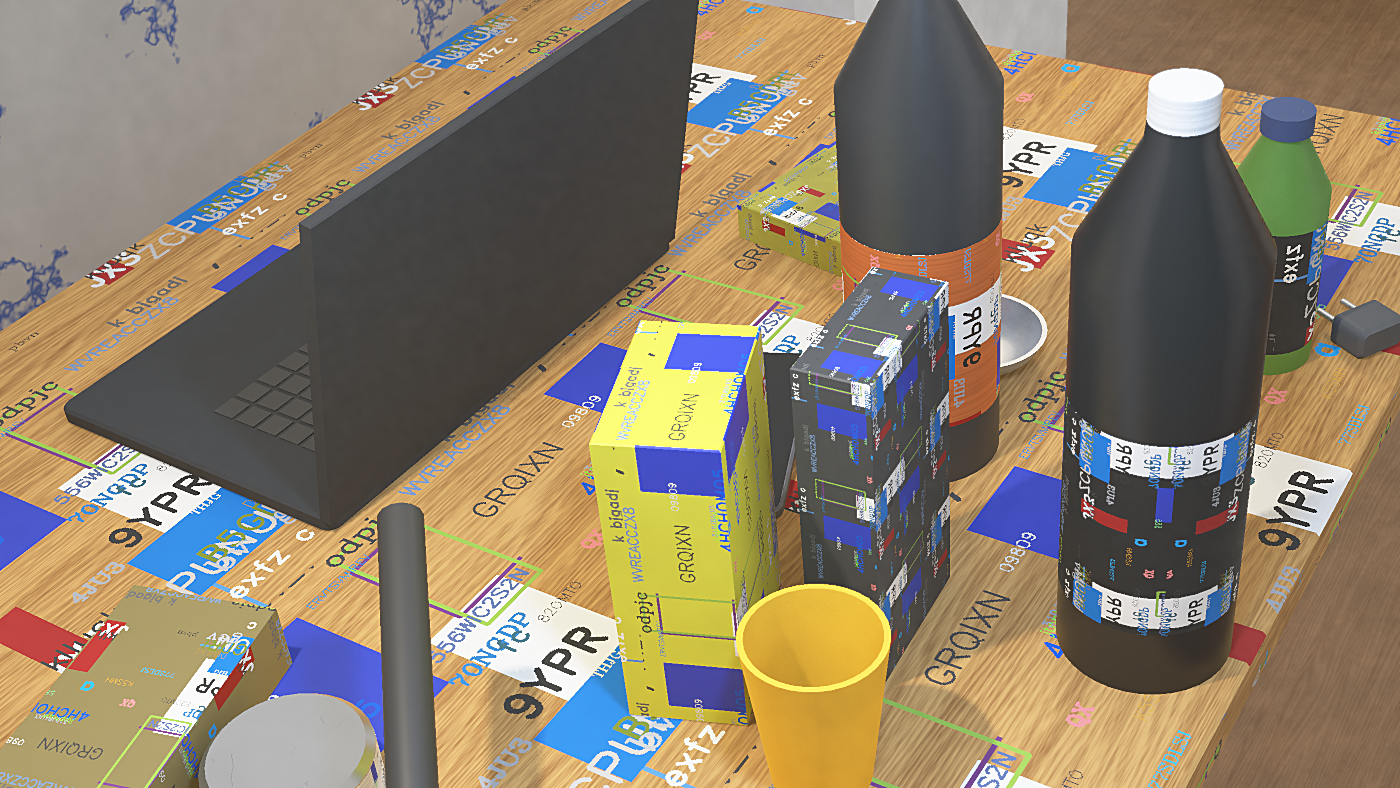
Say the depth of the plug seen at (1364, 327). I need it in mm. -> 1104
What's the straight distance from the box seen at (878, 448) over to the point at (783, 531)? I need it in mm. -> 200
Distance between the plug seen at (1364, 327) and the cup seen at (816, 655) please
I need it in mm. -> 444
What's the camera's distance to the box seen at (878, 448)? I need it in mm. -> 842
Now determine: the point at (783, 531) or the point at (766, 78), which is farther from the camera? -> point at (766, 78)
Checking: how far is the cup seen at (816, 655) from my camera right now? I need it in mm. -> 878
